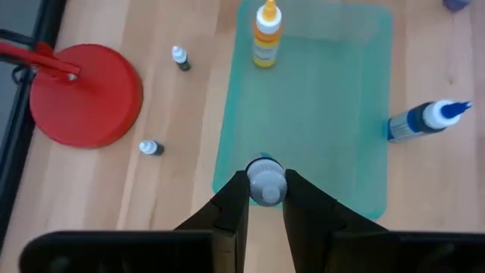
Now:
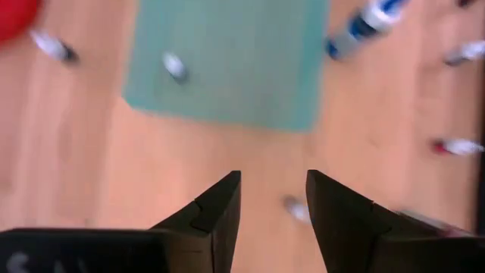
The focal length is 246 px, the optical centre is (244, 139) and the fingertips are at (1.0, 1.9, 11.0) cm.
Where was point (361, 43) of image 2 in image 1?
[418, 134]
